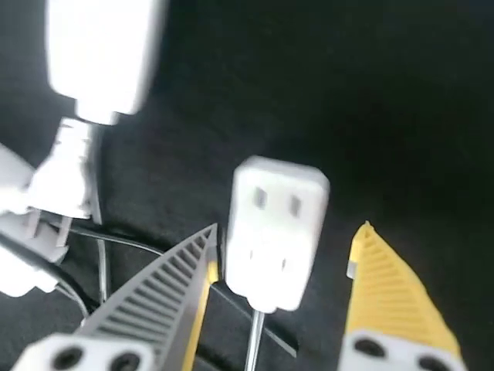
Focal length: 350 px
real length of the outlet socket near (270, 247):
6cm.
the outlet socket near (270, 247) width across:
3cm.
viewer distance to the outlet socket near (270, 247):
13cm.
